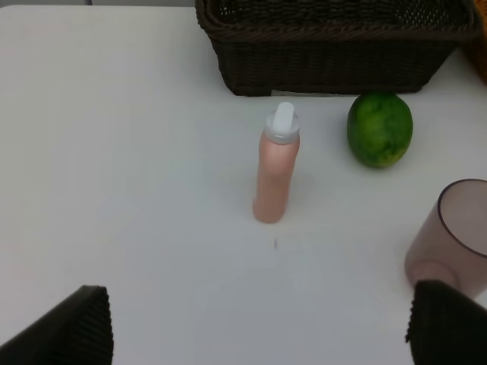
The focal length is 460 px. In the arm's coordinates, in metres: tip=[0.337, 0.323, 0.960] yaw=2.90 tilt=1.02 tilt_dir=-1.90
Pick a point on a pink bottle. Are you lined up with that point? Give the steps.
Pink bottle: at (275, 167)
Going straight down, the gripper lands: below the picture
Gap right in the picture ≈ 0.043 m
Gap up in the picture ≈ 0.174 m
Picture right, in the arm's axes = (cos(yaw), sin(yaw)) = (cos(2.90), sin(2.90)) = (-0.971, 0.239)
Picture up, in the arm's axes = (-sin(yaw), cos(yaw)) = (-0.239, -0.971)
Move = gap right × picture right + gap up × picture up = 0.043 × (-0.971, 0.239) + 0.174 × (-0.239, -0.971) = (-0.083, -0.159) m
Goal = tip + move = (0.337, 0.323) + (-0.083, -0.159) = (0.254, 0.164) m
Length of the move = √((-0.083)² + (-0.159)²) = 0.179 m
Lined up (within 0.02 m)? 0.179 ≥ 0.02, so no
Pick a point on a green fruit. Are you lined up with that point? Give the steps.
Green fruit: at (380, 129)
Going straight down, the gripper lands: below the picture
Gap right in the picture ≈ 0.152 m
Gap up in the picture ≈ 0.249 m
Picture right, in the arm's axes = (cos(yaw), sin(yaw)) = (cos(2.90), sin(2.90)) = (-0.971, 0.239)
Picture up, in the arm's axes = (-sin(yaw), cos(yaw)) = (-0.239, -0.971)
Move = gap right × picture right + gap up × picture up = 0.152 × (-0.971, 0.239) + 0.249 × (-0.239, -0.971) = (-0.207, -0.205) m
Goal = tip + move = (0.337, 0.323) + (-0.207, -0.205) = (0.130, 0.118) m
Length of the move = √((-0.207)² + (-0.205)²) = 0.291 m
Lined up (within 0.02 m)? 0.291 ≥ 0.02, so no
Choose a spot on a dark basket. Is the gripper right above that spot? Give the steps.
Dark basket: at (335, 46)
Going straight down, the gripper lands: below the picture
Gap right in the picture ≈ 0.112 m
Gap up in the picture ≈ 0.338 m
Picture right, in the arm's axes = (cos(yaw), sin(yaw)) = (cos(2.90), sin(2.90)) = (-0.971, 0.239)
Picture up, in the arm's axes = (-sin(yaw), cos(yaw)) = (-0.239, -0.971)
Move = gap right × picture right + gap up × picture up = 0.112 × (-0.971, 0.239) + 0.338 × (-0.239, -0.971) = (-0.190, -0.301) m
Goal = tip + move = (0.337, 0.323) + (-0.190, -0.301) = (0.147, 0.022) m
Length of the move = √((-0.190)² + (-0.301)²) = 0.356 m
Lined up (within 0.02 m)? 0.356 ≥ 0.02, so no
